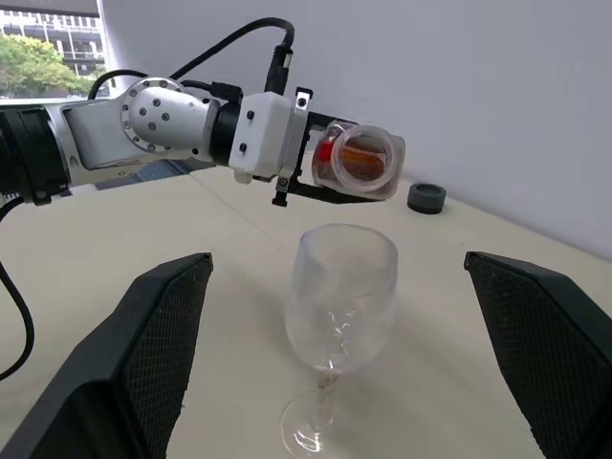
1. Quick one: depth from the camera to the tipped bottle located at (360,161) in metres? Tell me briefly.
0.236 m from the camera.
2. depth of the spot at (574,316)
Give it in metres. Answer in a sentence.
I'd say 0.066 m.
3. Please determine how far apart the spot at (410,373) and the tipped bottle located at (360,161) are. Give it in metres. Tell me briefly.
About 0.213 m.
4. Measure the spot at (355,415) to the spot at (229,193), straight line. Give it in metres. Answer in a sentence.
That's roughly 0.453 m.
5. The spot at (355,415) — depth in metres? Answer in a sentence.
It's 0.305 m away.
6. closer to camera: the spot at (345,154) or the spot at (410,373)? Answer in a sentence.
The spot at (345,154) is nearer the lens.
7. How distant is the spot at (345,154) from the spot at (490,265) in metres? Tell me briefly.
Straight line: 0.155 m.
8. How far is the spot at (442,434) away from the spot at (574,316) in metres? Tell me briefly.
Roughly 0.278 m in a straight line.
